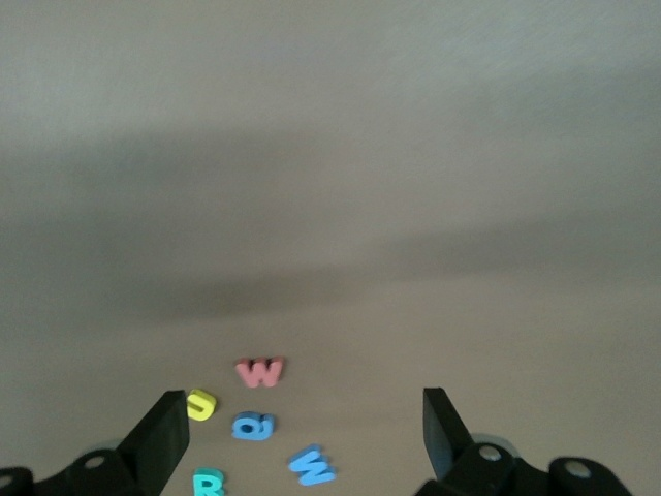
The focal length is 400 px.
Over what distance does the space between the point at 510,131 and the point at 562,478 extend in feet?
0.731

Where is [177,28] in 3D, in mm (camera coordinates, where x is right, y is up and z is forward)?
(-94, 134, 240)

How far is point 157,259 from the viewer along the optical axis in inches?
11.52

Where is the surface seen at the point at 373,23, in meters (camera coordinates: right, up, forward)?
(0.024, 0.137, 0.240)

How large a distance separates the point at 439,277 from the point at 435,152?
0.092 m

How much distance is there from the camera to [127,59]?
0.246 meters

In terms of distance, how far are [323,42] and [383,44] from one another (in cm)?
3.7

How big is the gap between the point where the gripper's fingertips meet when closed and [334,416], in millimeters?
197

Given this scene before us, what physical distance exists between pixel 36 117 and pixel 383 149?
22.8 centimetres

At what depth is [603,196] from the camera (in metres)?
0.276

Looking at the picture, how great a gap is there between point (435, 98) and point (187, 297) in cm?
22.6

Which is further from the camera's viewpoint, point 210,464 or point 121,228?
point 210,464

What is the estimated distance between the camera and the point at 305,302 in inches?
11.97

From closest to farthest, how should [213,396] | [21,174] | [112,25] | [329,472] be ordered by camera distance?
[112,25] < [21,174] < [213,396] < [329,472]

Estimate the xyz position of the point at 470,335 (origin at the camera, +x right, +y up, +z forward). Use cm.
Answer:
(10.8, -6.7, 31.4)

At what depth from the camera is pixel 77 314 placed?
309 mm

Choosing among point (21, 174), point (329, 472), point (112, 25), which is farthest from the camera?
point (329, 472)

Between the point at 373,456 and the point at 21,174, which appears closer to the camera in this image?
the point at 21,174

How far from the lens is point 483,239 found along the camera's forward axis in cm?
28.7

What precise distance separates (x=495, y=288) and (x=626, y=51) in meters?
0.172

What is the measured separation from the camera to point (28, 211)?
280 mm

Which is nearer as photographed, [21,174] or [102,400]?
[21,174]

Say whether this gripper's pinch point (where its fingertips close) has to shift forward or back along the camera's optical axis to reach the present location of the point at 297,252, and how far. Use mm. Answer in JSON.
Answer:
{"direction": "forward", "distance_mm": 127}

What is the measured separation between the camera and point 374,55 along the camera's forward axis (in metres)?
0.246

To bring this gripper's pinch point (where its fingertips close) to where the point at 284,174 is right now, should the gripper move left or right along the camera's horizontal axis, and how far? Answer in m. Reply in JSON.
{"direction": "left", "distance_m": 0.022}

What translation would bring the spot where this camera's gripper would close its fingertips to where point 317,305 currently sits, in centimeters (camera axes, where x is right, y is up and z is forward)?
(-0.1, 1.7, 14.1)

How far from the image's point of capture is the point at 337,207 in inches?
10.97
